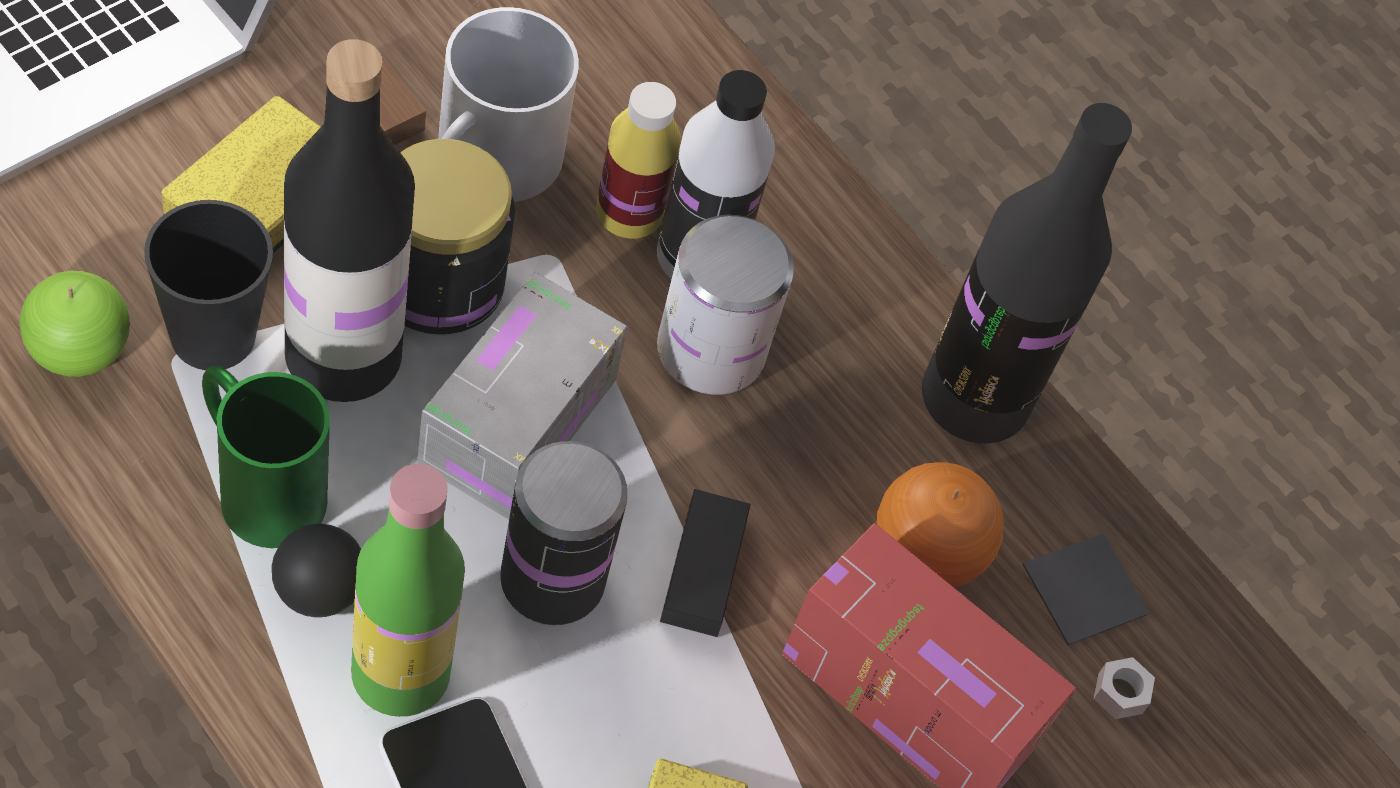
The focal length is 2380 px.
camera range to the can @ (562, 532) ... 1.37 m
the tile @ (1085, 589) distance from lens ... 1.54 m
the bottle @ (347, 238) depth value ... 1.37 m
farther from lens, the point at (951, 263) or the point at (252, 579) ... The point at (951, 263)
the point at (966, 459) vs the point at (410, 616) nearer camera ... The point at (410, 616)
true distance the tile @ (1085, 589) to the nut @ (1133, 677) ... 0.07 m
